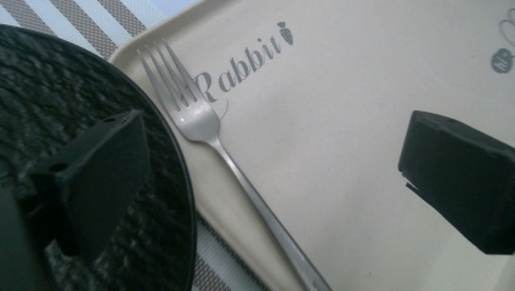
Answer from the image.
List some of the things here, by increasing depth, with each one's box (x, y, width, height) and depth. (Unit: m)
- black plate: [0, 25, 196, 265], 0.132 m
- silver fork: [137, 40, 193, 251], 0.161 m
- striped cloth: [0, 0, 266, 291], 0.166 m
- beige tray: [111, 0, 404, 291], 0.177 m

